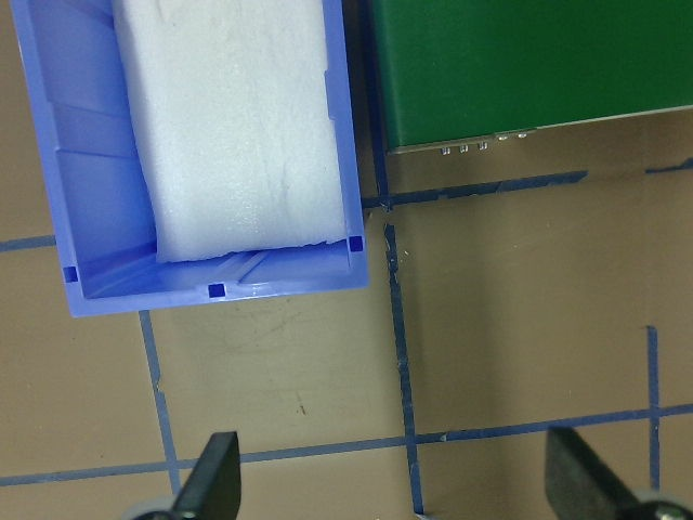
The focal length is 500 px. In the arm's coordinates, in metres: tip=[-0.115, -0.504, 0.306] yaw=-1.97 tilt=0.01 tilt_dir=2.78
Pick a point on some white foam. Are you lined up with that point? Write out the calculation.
White foam: at (224, 75)
Going straight down, the gripper lands at: (365, 283)
Gap right in the picture: about -0.108 m
Gap up in the picture: about 0.177 m
Picture right, in the arm's axes = (cos(yaw), sin(yaw)) = (cos(-1.97), sin(-1.97)) = (-0.389, -0.921)
Picture up, in the arm's axes = (-sin(yaw), cos(yaw)) = (0.921, -0.389)
Move = gap right * picture right + gap up * picture up = -0.108 * (-0.389, -0.921) + 0.177 * (0.921, -0.389) = (0.205, 0.031) m
Goal = tip + move = (-0.115, -0.504) + (0.205, 0.031) = (0.090, -0.473) m
Distance to move = sqrt(0.205^2 + 0.031^2) = 0.207 m
Lined up (within 0.02 m)? 0.207 >= 0.02, so no
